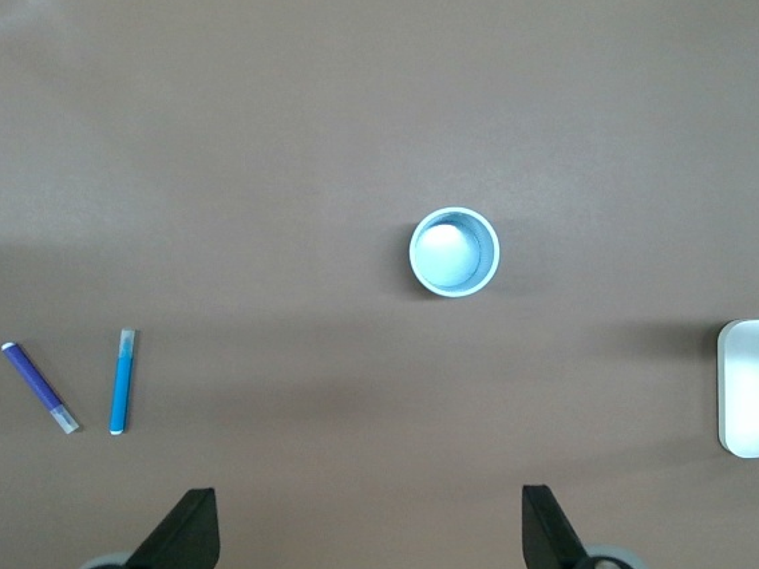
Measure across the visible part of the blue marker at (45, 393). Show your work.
Actual span ≈ 13.1 cm
Edges: (7, 343), (74, 430)
Span in pixels = √((74 − 7)² + (430 − 343)²) = 110 px
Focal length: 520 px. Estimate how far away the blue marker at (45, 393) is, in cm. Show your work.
Depth = focal length × actual span ÷ span in pixels = 520 × 13.1 ÷ 110 = 61.9 cm
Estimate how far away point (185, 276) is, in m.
0.619
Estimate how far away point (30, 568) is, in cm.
66.4
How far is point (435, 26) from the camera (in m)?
0.585
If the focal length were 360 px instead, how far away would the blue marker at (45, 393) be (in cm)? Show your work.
Depth = focal length × actual span ÷ span in pixels = 360 × 13.1 ÷ 110 = 42.9 cm
